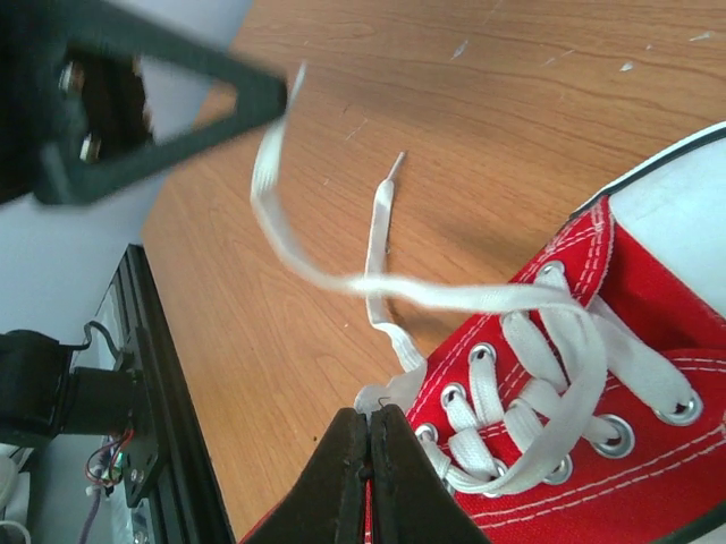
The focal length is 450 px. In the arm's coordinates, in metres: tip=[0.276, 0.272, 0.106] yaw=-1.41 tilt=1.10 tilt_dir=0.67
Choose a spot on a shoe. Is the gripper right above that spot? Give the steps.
Shoe: pixel (565, 414)
Where the gripper would land: (477, 441)
Gap right in the picture ≈ 0.026 m
Gap up in the picture ≈ 0.004 m
Picture right, in the arm's axes = (cos(yaw), sin(yaw)) = (cos(-1.41), sin(-1.41)) = (0.160, -0.987)
Picture up, in the arm's axes = (-sin(yaw), cos(yaw)) = (0.987, 0.160)
Move = gap right × picture right + gap up × picture up = 0.026 × (0.160, -0.987) + 0.004 × (0.987, 0.160) = (0.008, -0.025) m
Goal = tip + move = (0.276, 0.272) + (0.008, -0.025) = (0.284, 0.247) m
Length of the move = √(0.008² + (-0.025)²) = 0.026 m
Lined up (within 0.02 m)? 0.026 ≥ 0.02, so no
